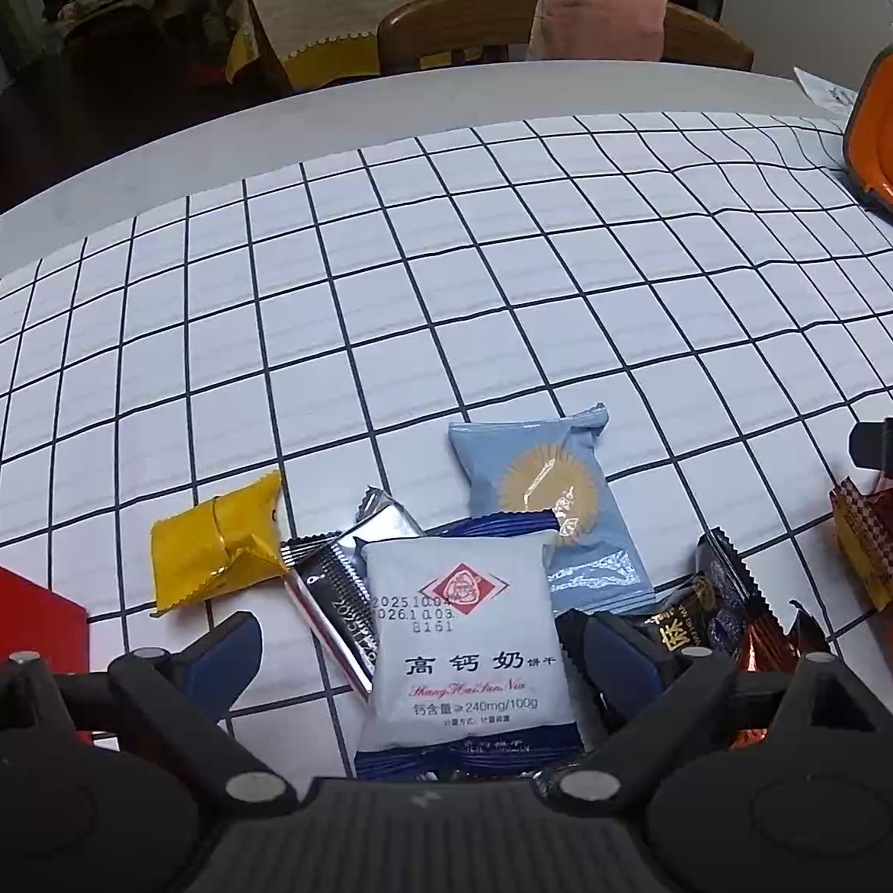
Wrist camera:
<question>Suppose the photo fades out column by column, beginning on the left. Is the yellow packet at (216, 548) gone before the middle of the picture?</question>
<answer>yes</answer>
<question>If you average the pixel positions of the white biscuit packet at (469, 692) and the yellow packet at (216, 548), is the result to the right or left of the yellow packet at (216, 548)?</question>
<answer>right</answer>
